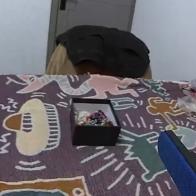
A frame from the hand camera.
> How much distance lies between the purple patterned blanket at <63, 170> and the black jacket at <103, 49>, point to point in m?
about 0.687 metres
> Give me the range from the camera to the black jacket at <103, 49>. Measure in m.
about 0.931 metres
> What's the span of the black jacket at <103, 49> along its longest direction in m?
about 0.496 metres
